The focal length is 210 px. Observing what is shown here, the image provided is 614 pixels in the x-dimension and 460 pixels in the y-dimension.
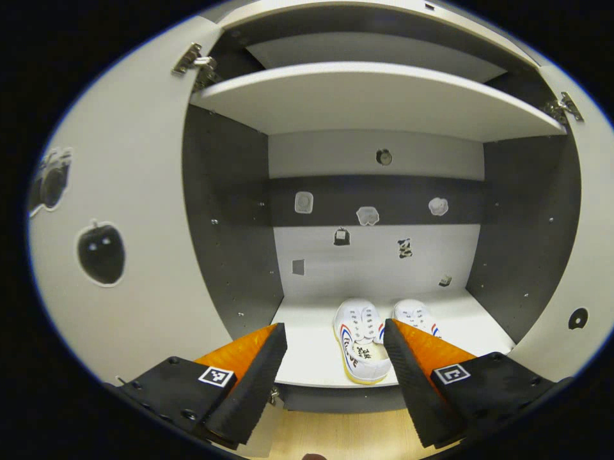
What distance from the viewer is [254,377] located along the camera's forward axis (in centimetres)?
7.2

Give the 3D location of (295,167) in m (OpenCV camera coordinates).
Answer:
(-0.026, -0.138, 0.385)

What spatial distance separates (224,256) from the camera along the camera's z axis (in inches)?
9.96

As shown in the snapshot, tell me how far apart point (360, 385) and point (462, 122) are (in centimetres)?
50.8

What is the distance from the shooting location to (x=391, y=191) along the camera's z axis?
36.5 centimetres

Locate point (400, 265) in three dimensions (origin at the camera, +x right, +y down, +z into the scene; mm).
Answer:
(204, 89, 409)

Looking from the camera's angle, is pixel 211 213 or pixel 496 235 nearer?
pixel 211 213

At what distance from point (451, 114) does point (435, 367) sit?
352 millimetres

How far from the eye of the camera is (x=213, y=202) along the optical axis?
0.228m

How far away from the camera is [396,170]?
0.352 m

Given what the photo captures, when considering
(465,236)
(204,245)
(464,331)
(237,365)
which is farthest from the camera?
(465,236)

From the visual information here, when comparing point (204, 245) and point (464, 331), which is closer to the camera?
point (204, 245)

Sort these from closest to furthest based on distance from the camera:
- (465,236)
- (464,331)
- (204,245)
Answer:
1. (204,245)
2. (464,331)
3. (465,236)

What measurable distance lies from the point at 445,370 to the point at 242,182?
329 mm

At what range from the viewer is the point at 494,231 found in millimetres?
306

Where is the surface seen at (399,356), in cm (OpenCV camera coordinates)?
(5.1, 8.6, 8.9)

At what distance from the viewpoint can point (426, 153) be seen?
330 mm

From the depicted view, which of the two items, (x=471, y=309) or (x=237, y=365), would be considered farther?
(x=471, y=309)

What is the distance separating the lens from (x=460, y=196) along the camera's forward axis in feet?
1.107

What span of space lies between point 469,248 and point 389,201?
0.252m

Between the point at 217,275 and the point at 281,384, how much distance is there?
0.215m

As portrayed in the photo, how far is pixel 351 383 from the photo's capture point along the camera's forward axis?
0.712 ft

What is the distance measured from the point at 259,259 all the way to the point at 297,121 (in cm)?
28.1
